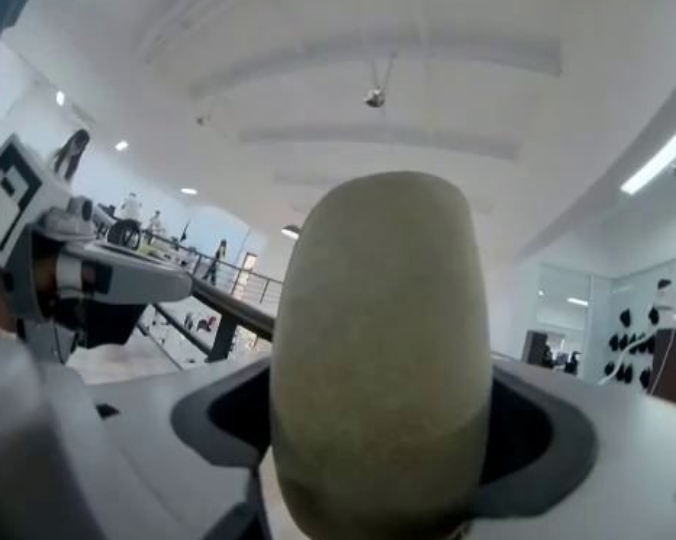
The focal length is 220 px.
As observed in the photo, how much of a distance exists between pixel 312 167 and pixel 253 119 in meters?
1.432

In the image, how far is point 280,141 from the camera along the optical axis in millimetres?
3643

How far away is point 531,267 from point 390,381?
3257mm

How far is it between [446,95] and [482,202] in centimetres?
210.9

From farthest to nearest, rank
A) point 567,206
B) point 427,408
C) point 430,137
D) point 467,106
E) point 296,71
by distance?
point 430,137 > point 296,71 > point 467,106 > point 567,206 > point 427,408

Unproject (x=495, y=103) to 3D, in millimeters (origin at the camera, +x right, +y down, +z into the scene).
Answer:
(1662, -1834, 1587)

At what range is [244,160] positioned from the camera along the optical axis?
4.378 meters

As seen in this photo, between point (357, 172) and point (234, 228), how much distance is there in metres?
3.439

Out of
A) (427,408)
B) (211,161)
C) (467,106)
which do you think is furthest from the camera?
(211,161)

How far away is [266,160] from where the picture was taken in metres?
4.354

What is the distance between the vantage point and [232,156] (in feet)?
13.971

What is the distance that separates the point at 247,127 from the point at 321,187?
1.975 meters

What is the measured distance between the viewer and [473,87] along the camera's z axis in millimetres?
1545

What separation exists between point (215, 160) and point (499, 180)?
5707 mm

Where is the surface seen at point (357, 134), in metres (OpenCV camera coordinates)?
(0.237, -2.052, 2.930)

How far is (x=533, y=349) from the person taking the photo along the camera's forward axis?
1.326 metres

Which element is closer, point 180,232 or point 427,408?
point 427,408

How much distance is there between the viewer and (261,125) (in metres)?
3.330

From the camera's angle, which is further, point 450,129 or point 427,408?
point 450,129

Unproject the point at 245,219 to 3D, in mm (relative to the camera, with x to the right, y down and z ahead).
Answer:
(-2285, -1185, 5207)

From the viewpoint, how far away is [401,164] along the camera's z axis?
3.228 meters

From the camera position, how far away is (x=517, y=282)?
87.21 inches

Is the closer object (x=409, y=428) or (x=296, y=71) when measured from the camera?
(x=409, y=428)
